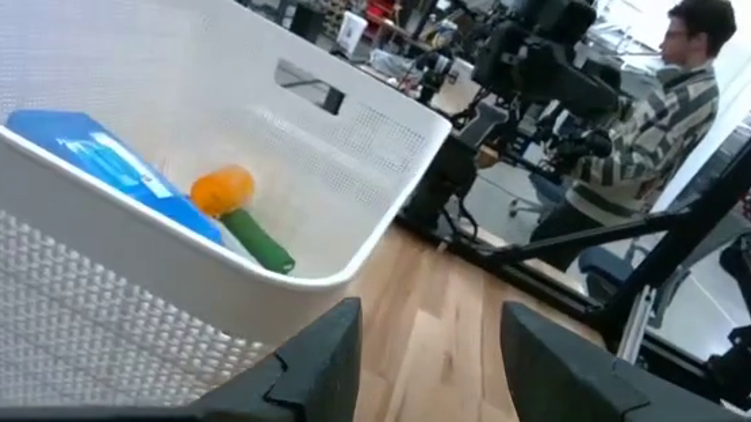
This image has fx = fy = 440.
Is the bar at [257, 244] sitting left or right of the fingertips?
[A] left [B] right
A
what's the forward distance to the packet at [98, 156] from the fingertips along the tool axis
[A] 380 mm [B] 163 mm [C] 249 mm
B
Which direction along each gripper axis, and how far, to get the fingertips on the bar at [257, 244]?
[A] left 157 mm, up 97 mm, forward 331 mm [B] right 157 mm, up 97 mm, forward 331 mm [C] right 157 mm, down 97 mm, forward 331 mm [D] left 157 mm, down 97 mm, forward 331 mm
D
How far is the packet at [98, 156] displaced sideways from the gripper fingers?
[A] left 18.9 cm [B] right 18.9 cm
A
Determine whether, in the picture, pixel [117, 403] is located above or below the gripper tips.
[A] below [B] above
A
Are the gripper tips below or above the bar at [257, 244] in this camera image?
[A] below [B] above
A
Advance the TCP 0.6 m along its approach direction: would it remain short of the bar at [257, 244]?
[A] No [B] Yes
A
